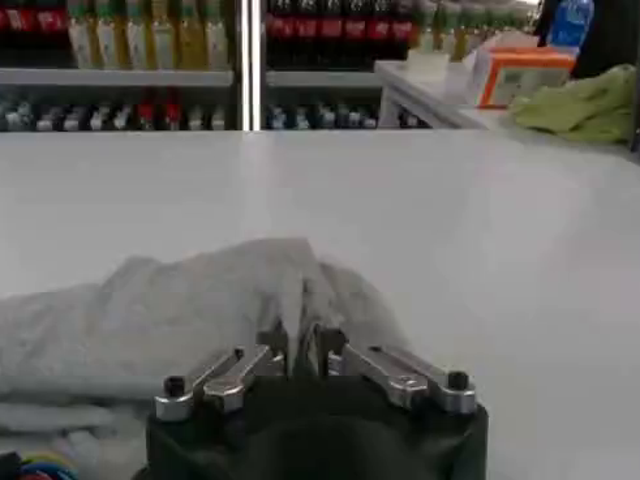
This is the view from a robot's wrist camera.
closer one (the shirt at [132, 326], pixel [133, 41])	The shirt at [132, 326].
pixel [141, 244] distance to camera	0.327 m.
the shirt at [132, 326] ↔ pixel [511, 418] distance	0.208 m.
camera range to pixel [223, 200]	0.403 m.
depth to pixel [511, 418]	0.224 m.
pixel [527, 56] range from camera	0.758 m.
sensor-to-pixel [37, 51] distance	1.138 m.
